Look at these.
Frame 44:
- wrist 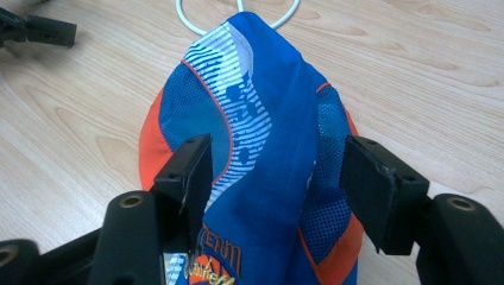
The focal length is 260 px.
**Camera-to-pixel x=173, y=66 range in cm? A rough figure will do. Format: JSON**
{"result_cm": 25}

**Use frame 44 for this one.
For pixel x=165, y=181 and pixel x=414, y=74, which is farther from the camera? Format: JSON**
{"result": "pixel x=414, y=74"}

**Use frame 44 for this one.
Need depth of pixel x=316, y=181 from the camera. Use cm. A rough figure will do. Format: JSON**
{"result_cm": 13}

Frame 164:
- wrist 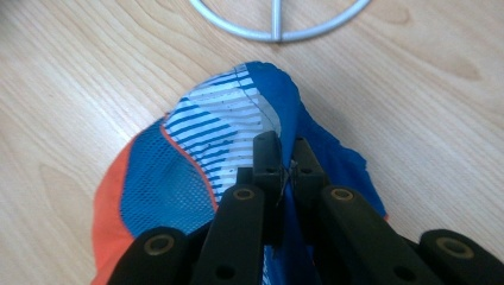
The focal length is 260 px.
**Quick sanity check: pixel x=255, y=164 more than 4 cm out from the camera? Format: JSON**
{"result": true}

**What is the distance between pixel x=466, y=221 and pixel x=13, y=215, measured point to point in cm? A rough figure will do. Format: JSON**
{"result_cm": 27}

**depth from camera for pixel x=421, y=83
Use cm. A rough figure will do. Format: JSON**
{"result_cm": 15}

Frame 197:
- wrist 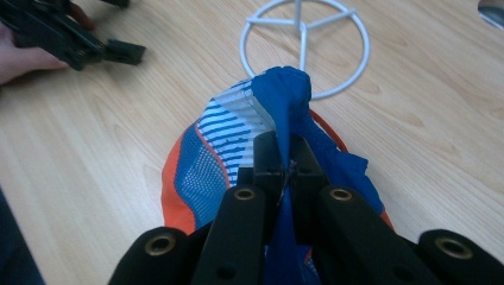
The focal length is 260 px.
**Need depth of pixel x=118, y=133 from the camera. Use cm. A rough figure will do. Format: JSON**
{"result_cm": 27}

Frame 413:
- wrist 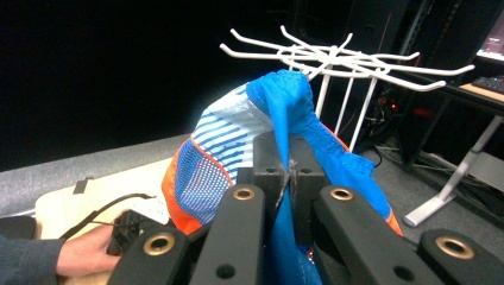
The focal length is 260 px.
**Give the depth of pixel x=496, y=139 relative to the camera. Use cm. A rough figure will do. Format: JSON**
{"result_cm": 157}

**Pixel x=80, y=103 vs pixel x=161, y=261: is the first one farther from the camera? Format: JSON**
{"result": true}

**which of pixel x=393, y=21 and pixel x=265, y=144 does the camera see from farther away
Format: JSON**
{"result": "pixel x=393, y=21"}

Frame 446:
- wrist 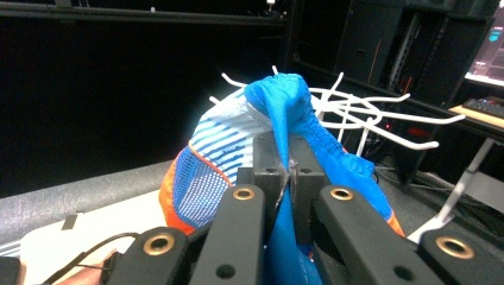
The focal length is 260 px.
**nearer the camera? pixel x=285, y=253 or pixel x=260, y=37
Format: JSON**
{"result": "pixel x=285, y=253"}

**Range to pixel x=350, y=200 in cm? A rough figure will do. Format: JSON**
{"result_cm": 7}

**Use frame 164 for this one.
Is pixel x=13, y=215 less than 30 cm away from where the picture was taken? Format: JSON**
{"result": true}

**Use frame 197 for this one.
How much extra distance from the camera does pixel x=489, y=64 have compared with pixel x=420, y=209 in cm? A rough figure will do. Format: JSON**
{"result_cm": 4}

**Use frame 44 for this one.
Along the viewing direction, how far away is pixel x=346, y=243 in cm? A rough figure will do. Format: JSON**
{"result_cm": 14}

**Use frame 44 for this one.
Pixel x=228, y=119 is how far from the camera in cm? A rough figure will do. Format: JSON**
{"result_cm": 19}

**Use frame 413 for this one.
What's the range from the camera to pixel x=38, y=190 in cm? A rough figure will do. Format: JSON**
{"result_cm": 134}

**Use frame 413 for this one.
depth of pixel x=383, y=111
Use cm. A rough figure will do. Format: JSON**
{"result_cm": 202}

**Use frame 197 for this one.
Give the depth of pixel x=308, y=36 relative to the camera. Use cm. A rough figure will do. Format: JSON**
{"result_cm": 29}

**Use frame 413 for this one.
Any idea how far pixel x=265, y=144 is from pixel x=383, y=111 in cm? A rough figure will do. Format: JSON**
{"result_cm": 219}

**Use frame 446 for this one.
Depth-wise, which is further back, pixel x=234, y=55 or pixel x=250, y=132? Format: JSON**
{"result": "pixel x=234, y=55"}

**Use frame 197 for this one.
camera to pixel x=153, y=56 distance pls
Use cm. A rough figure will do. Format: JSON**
{"result_cm": 30}

